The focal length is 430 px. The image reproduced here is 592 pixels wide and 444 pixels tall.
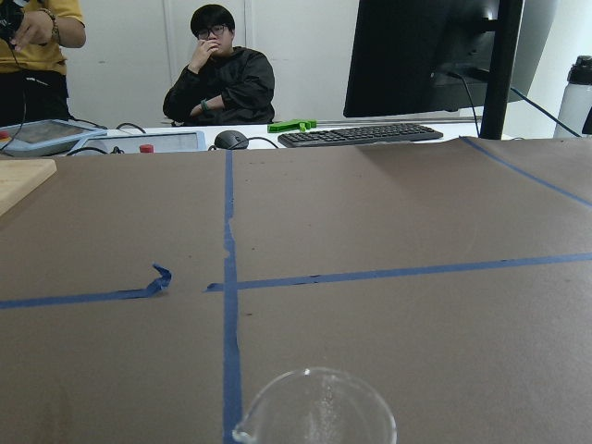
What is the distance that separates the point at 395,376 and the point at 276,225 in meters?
0.218

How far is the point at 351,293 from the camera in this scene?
0.320m

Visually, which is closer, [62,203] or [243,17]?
[62,203]

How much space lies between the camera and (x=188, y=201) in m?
0.488

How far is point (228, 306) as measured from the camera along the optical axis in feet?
0.996

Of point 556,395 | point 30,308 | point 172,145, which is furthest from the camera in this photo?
point 172,145

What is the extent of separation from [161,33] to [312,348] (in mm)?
2407

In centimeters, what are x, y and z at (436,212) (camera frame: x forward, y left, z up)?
(46.2, -15.0, 0.9)

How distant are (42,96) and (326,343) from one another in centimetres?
158.0

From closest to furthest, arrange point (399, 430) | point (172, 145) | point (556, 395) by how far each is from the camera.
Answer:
point (399, 430)
point (556, 395)
point (172, 145)

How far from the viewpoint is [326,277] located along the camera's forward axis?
1.117ft

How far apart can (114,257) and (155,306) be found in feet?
0.300

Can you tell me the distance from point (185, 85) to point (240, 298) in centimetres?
187.1

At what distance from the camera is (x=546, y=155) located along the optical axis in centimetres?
66.5

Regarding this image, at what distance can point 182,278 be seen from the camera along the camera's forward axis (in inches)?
13.32

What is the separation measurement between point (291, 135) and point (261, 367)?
0.944 metres

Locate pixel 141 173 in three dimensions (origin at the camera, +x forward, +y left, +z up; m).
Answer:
(0.578, 0.211, 0.064)

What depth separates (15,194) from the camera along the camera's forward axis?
47.0 centimetres

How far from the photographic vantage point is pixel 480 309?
0.303 metres

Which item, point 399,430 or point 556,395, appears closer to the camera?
point 399,430

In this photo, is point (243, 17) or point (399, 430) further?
point (243, 17)

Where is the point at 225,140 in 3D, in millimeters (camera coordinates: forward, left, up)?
(1074, 181, 202)

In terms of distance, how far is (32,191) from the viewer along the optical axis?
0.512 meters
